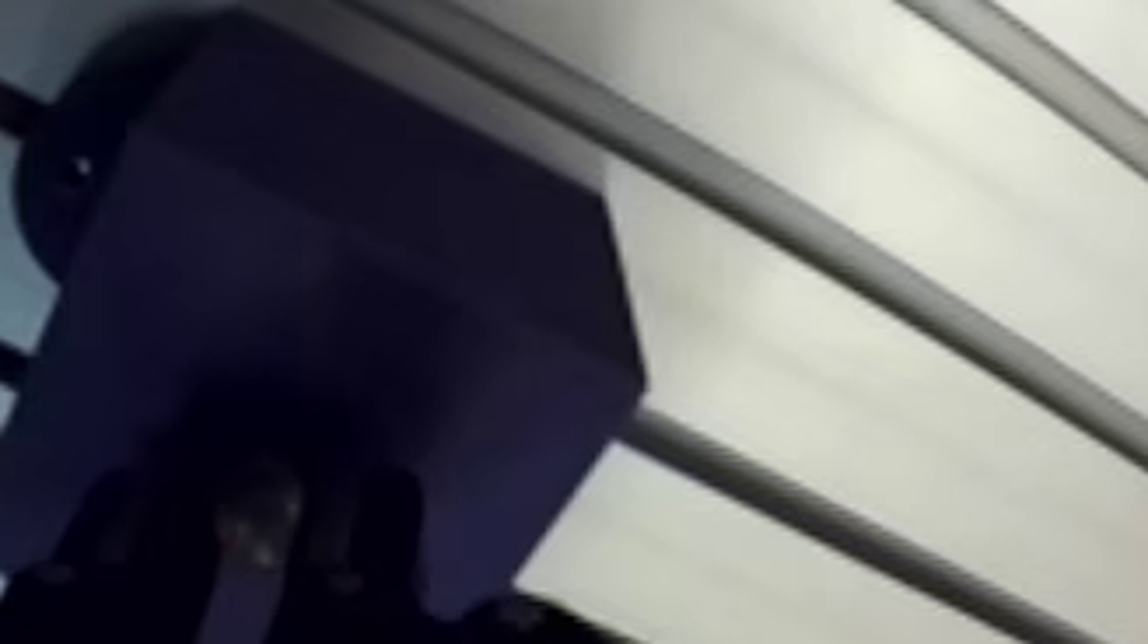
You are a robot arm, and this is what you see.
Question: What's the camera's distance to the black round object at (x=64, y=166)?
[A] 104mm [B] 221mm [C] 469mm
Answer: [B]

